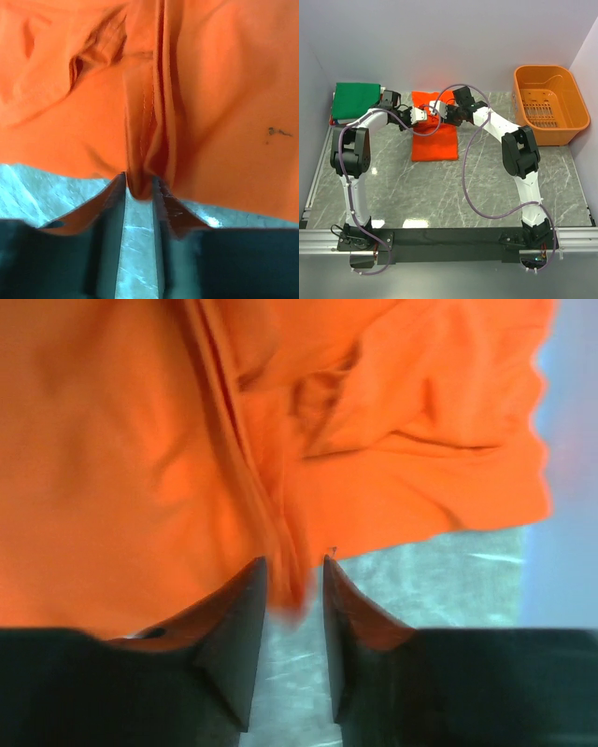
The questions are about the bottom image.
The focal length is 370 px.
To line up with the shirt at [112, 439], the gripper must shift left.
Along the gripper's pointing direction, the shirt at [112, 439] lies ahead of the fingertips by 5.3cm.
